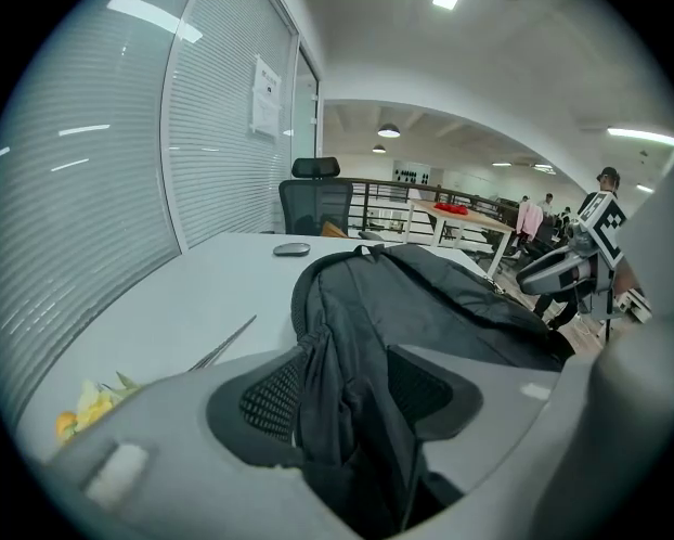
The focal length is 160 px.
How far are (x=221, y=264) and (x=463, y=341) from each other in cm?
55.4

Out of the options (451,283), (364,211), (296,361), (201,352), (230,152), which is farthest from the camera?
(364,211)

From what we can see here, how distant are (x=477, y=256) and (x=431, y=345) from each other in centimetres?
319.0

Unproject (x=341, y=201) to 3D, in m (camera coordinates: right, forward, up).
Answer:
(0.033, 1.107, 0.489)

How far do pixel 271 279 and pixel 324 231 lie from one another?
2.308ft

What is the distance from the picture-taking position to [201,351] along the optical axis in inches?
7.20

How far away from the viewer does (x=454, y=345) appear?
7.02 inches

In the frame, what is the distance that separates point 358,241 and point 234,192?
67.1 centimetres

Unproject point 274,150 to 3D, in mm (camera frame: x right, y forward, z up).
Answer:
(-440, 956, 836)

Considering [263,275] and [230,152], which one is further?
[230,152]

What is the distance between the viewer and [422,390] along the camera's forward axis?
5.8 centimetres

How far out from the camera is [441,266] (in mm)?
290

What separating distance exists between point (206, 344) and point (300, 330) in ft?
0.597

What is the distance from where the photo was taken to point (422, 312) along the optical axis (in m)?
0.231

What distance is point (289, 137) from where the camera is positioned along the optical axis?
110.5cm

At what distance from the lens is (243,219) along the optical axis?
2.658 feet

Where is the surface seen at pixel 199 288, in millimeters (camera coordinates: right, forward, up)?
(-307, 306, -43)

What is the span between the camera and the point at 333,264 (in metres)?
0.302

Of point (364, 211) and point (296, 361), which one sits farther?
point (364, 211)

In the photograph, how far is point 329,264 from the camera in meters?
0.297

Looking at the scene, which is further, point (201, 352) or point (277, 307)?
point (277, 307)

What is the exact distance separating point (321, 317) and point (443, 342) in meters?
0.171

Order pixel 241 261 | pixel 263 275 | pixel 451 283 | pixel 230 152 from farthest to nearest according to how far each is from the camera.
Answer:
1. pixel 230 152
2. pixel 241 261
3. pixel 263 275
4. pixel 451 283
